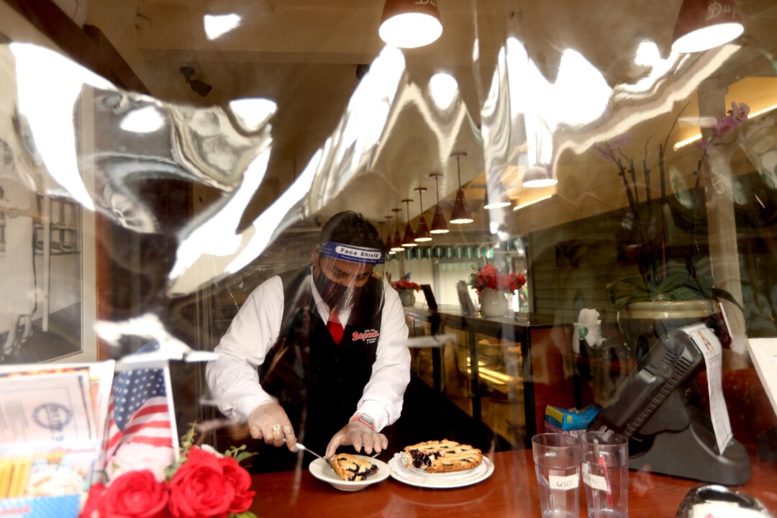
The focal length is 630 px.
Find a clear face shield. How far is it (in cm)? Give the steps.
Location: (350, 277)
Edge pixels: (318, 247), (381, 308)
Apparent size = sqrt((381 - 318)**2 + (308 - 247)**2) = 88 px
Real size ~ 29.1 cm
Depth = focal length * real size / apparent size = 630 * 29.1 / 88 = 208.3 cm
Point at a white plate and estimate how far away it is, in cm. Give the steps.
Location: (438, 478)
Edge pixels: (391, 472), (489, 476)
Apparent size = sqrt((489 - 391)**2 + (476 - 472)**2) = 98 px
Real size ~ 22.4 cm
Depth = focal length * real size / apparent size = 630 * 22.4 / 98 = 144.0 cm
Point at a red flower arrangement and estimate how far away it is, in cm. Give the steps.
Location: (496, 280)
Edge pixels: (469, 277), (525, 282)
Apparent size = sqrt((525 - 469)**2 + (282 - 277)**2) = 56 px
Real size ~ 28.6 cm
Depth = focal length * real size / apparent size = 630 * 28.6 / 56 = 321.8 cm
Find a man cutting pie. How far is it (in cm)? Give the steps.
Location: (318, 349)
Edge pixels: (262, 460), (371, 225)
Apparent size = sqrt((371 - 262)**2 + (460 - 225)**2) = 259 px
Real size ~ 87.9 cm
Depth = focal length * real size / apparent size = 630 * 87.9 / 259 = 213.8 cm
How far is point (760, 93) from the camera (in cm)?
235.6
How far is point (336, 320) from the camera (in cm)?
217.7
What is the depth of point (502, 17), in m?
2.545
